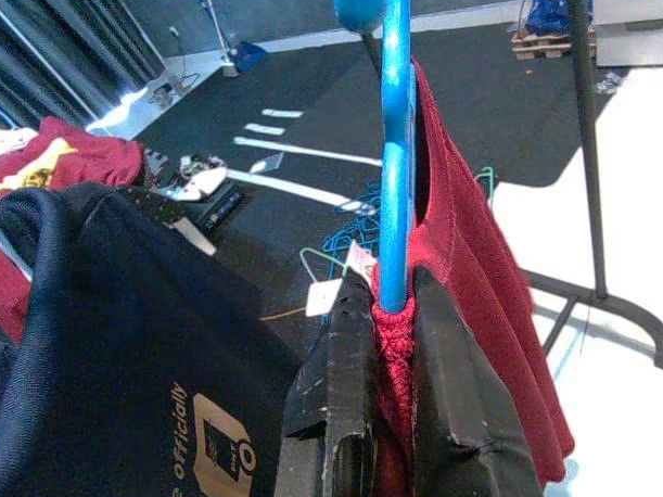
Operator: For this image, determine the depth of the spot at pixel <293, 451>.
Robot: ~6 cm
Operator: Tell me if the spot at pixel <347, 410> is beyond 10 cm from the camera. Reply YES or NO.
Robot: NO
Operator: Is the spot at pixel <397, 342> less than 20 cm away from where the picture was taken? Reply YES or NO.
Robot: YES
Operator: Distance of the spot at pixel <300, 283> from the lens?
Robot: ~121 cm
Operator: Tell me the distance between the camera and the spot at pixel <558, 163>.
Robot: ~111 cm
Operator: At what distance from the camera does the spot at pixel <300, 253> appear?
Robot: ~129 cm
